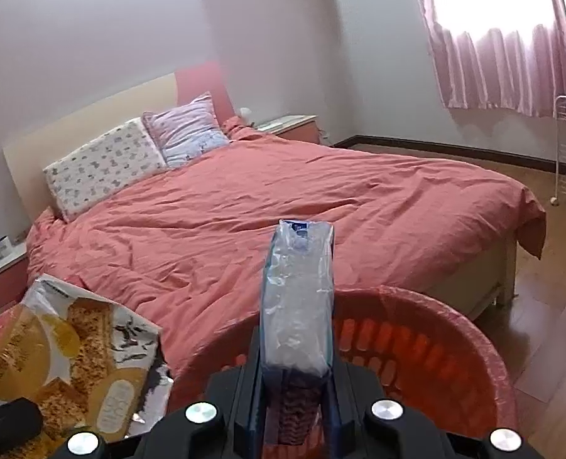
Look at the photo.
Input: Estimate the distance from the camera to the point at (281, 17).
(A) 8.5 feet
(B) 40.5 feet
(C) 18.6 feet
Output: A
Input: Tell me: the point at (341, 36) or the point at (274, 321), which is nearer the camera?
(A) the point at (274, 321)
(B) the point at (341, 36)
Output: A
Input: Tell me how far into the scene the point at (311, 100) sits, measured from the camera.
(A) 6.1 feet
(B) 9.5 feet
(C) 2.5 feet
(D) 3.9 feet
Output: B
